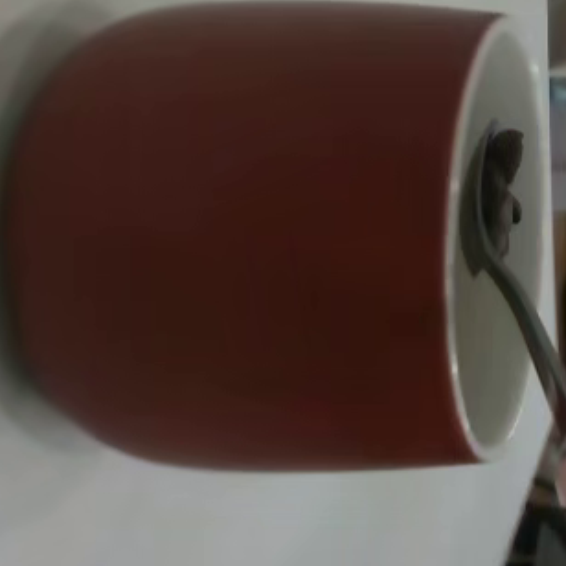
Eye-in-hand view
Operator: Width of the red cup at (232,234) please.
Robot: about 11.4 centimeters
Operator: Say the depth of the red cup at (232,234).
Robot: about 18.2 centimeters
